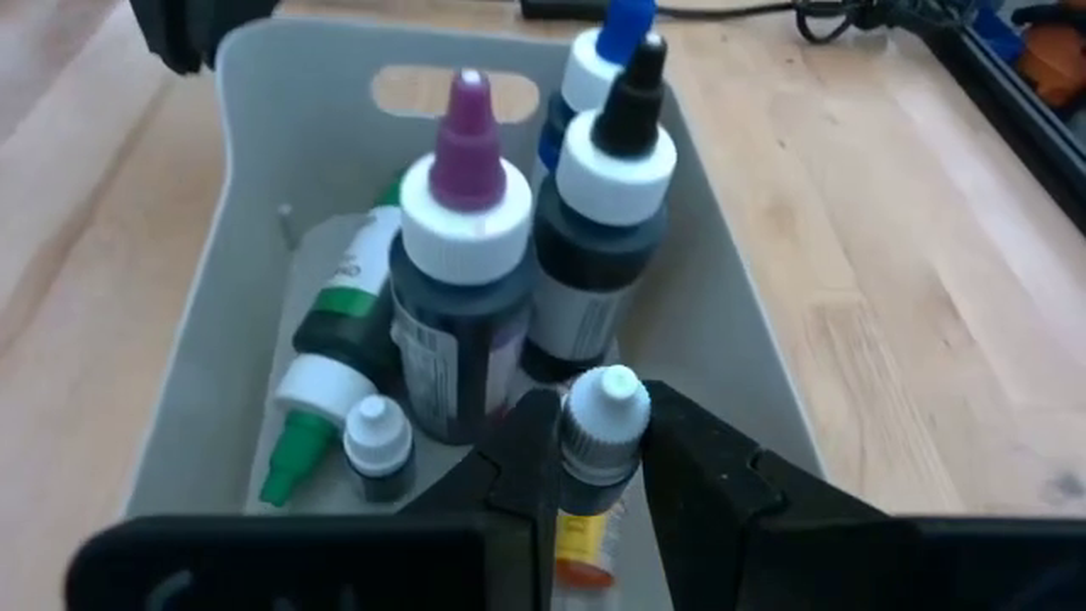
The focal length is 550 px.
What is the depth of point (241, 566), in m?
0.037
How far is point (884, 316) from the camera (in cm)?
24.9
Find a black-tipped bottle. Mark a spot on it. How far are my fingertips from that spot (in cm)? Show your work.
Where the fingertips would meet: at (600, 403), depth ≈ 10.9 cm
Black-tipped bottle: at (601, 218), depth ≈ 13.1 cm
Ahead = object depth − fingertip depth = 13.1 − 10.9 = 2.2 cm
Right of the fingertips ≈ 0.3 cm
Down from the fingertips ≈ -4.0 cm
Straight-line distance = √(ahead² + right² + down²) = √(2.2² + 0.3² + (-4.0)²) = 4.6 cm
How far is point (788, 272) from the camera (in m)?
0.256
